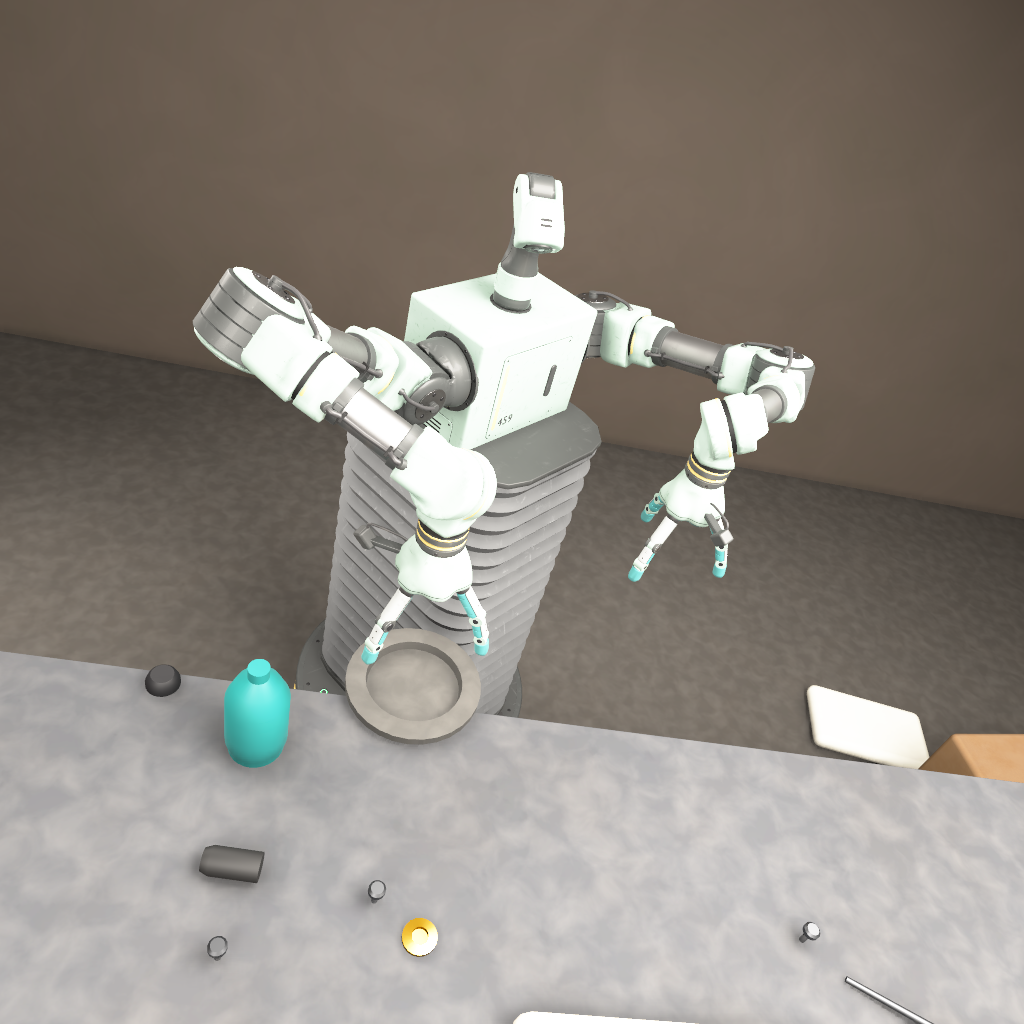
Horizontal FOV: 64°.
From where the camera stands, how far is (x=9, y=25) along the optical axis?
2385 millimetres

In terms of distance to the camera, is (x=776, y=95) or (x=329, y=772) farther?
(x=776, y=95)

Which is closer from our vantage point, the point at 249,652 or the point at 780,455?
the point at 249,652

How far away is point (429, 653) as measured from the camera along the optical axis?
1329mm

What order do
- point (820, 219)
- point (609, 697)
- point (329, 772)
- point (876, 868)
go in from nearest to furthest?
point (329, 772) → point (876, 868) → point (609, 697) → point (820, 219)

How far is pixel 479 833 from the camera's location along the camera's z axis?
44.19 inches

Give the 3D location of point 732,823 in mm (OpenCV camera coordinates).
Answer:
(329, 465, 1223)

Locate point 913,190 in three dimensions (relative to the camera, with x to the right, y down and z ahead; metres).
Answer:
(1.329, -1.064, 2.710)

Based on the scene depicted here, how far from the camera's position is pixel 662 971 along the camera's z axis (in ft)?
3.41

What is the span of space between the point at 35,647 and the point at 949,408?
129.24 inches

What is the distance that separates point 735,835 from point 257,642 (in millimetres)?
1468

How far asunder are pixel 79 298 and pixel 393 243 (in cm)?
116.5

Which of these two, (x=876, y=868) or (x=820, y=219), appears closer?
(x=876, y=868)

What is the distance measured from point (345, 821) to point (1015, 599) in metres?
3.03

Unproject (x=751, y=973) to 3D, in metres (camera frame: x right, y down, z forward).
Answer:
(0.311, 0.599, 1.062)

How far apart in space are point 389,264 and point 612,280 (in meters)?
0.79

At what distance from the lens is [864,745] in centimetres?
239.3

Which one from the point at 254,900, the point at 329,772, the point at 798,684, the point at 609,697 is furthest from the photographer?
the point at 798,684

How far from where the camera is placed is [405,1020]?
93.4 cm

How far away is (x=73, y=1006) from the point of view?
87.4 cm

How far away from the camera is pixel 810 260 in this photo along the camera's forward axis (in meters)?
2.87

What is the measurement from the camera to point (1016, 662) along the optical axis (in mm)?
2906

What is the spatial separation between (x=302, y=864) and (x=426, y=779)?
203 millimetres
